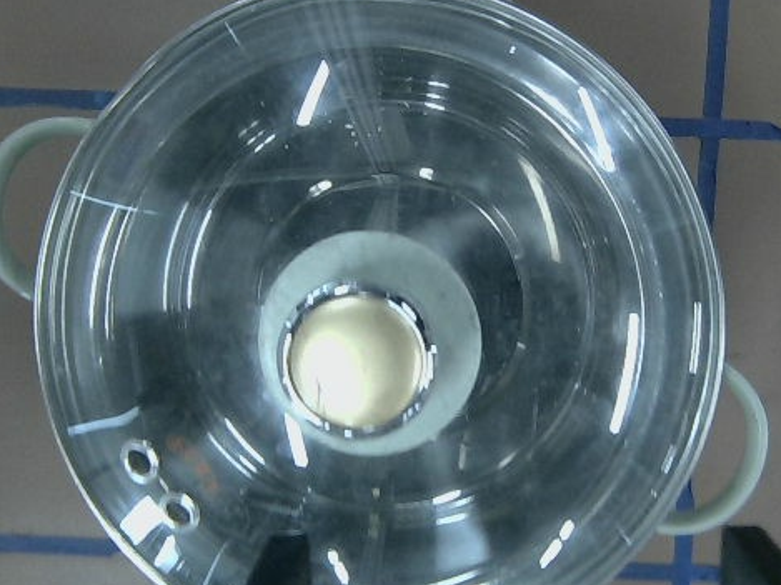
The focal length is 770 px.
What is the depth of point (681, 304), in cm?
27.8
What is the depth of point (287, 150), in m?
0.327
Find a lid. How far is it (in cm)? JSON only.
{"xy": [378, 287], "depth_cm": 21.9}
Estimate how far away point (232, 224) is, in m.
0.335
